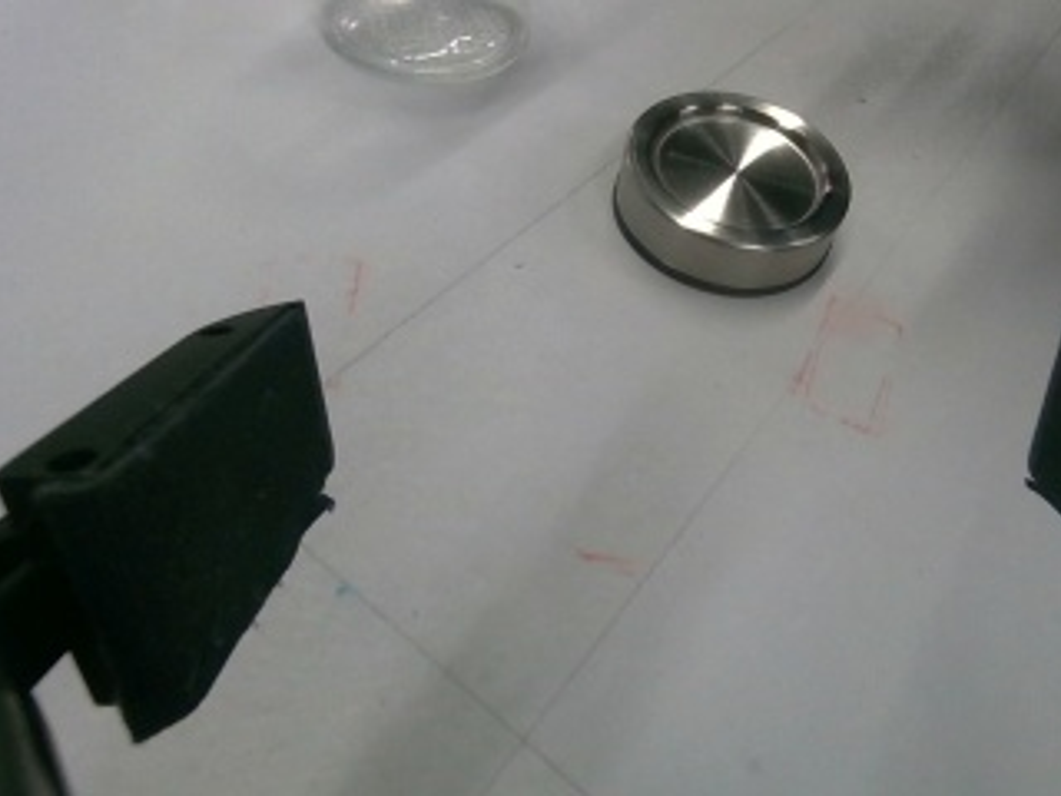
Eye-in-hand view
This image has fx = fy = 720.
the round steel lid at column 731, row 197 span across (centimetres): 6.6
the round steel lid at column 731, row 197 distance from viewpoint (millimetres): 214
